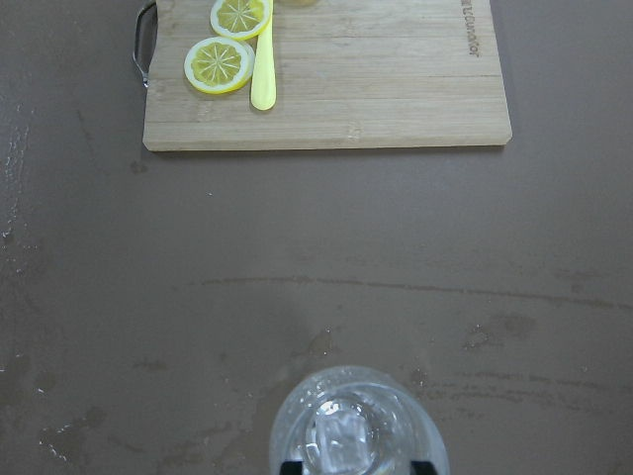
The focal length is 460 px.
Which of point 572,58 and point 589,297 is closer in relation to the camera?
point 589,297

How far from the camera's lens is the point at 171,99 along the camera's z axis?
0.411m

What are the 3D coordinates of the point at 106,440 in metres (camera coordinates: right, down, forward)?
(-0.160, 0.155, 0.346)

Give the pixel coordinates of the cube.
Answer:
(341, 443)

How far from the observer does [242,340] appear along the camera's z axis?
1.213 feet

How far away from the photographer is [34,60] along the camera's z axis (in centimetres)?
43.9

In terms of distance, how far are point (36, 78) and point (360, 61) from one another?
308 mm

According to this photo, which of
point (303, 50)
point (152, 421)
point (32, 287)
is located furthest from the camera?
point (303, 50)

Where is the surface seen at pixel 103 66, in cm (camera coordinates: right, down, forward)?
(-20.6, -16.3, 43.9)

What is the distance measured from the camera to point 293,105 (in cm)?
41.3

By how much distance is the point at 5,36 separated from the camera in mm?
446

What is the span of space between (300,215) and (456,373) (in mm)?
184

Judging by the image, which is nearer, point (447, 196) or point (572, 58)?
point (447, 196)

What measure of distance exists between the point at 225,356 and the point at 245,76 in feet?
0.802

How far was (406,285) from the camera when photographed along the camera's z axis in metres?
0.386

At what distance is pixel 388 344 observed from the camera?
371 mm

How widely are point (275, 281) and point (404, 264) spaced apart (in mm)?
110

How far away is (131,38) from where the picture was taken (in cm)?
44.9
